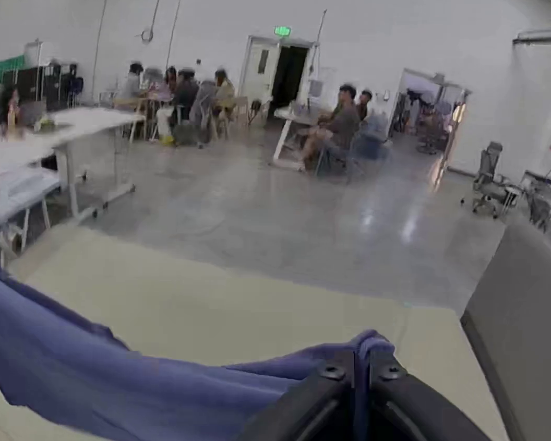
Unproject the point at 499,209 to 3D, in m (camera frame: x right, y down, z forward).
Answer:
(3.960, -0.230, 4.246)

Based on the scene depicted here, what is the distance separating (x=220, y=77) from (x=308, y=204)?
3147mm

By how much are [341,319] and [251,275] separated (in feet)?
1.32

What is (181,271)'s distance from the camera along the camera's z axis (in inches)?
46.24

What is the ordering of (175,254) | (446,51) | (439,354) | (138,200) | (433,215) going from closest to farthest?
(439,354)
(175,254)
(138,200)
(433,215)
(446,51)

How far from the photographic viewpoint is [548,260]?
0.60 metres

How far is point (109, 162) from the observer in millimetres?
3574

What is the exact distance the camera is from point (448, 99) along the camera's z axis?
5.83 meters

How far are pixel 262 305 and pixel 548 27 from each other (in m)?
8.70

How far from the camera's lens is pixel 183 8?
5821mm

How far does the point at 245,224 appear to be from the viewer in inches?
104.14

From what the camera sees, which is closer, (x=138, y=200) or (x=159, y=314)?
(x=159, y=314)

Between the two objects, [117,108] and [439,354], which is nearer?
[439,354]

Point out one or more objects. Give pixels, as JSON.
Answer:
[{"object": "shirt", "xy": [86, 368]}]

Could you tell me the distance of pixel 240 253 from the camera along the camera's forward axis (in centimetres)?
224.2

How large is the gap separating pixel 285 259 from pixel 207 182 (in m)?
1.59

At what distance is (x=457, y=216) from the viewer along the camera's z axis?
3.66 m

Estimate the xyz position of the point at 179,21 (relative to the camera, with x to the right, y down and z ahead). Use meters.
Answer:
(-2.589, -4.610, 5.962)
